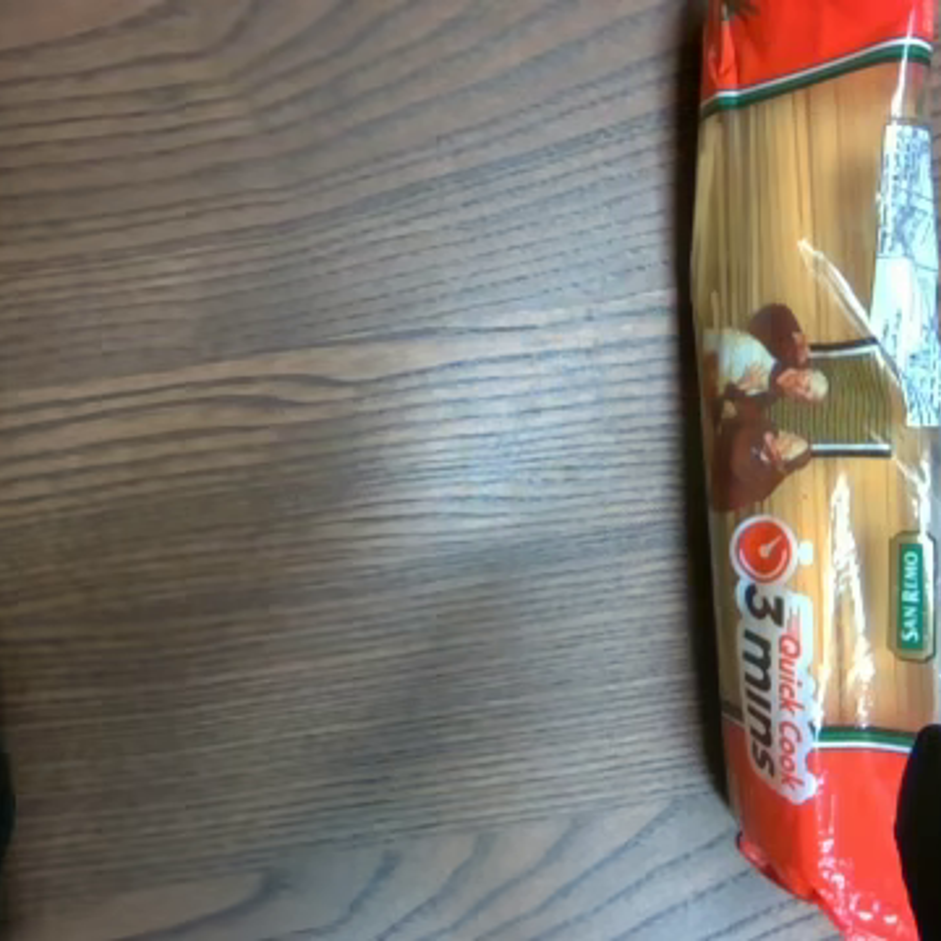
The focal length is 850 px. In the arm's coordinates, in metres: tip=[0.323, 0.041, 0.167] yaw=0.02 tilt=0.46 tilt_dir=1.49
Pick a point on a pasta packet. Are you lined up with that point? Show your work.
Pasta packet: pixel (835, 416)
Going straight down, the gripper lands at: (410, 582)
Gap right in the picture ≈ 0.111 m
Gap up in the picture ≈ 0.051 m
Picture right, in the arm's axes = (cos(yaw), sin(yaw)) = (cos(0.02), sin(0.02)) = (1.000, 0.020)
Picture up, in the arm's axes = (-sin(yaw), cos(yaw)) = (-0.020, 1.000)
Move = gap right × picture right + gap up × picture up = 0.111 × (1.000, 0.020) + 0.051 × (-0.020, 1.000) = (0.110, 0.053) m
Target = tip + move = (0.323, 0.041) + (0.110, 0.053) = (0.433, 0.094) m
Distance to move = √(0.110² + 0.053²) = 0.122 m
Lined up (within 0.02 m)? 0.122 ≥ 0.02, so no
